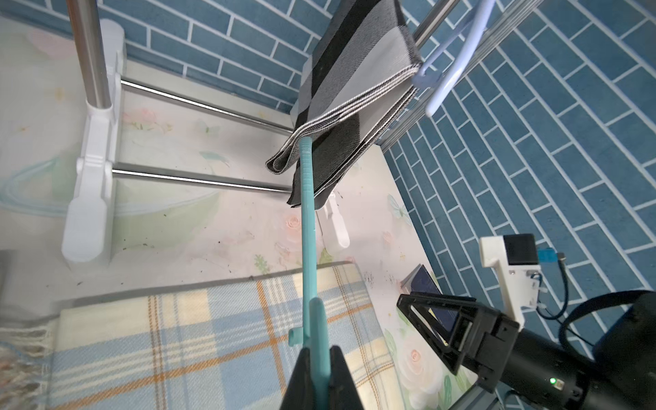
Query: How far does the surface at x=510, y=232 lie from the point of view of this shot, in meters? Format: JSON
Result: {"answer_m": 0.564}
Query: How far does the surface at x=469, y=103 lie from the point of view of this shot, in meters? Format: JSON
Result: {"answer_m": 0.640}
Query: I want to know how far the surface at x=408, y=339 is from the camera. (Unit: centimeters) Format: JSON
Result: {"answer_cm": 49.7}
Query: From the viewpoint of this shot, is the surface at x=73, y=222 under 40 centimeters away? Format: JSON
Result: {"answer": true}
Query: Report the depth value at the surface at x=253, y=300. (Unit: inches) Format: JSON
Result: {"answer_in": 13.1}
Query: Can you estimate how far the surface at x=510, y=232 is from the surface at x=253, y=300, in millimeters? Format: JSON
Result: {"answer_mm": 617}
